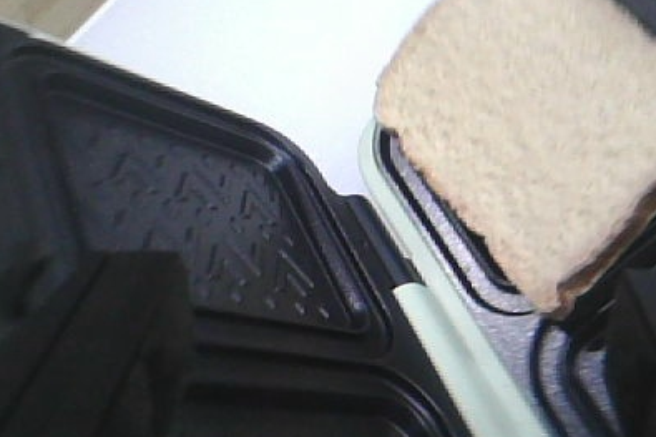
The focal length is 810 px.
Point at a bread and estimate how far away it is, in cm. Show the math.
Pixel: (555, 120)
Edges: (453, 208), (632, 17)
Size in the image = √((632 - 453)² + (208 - 17)²) = 262 px
Physical size ≈ 9.9 cm
Depth = focal length × physical size / size in the image = 810 × 9.9 / 262 = 30.6 cm
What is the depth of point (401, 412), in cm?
26.0
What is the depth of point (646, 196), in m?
0.279
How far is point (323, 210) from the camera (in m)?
0.327
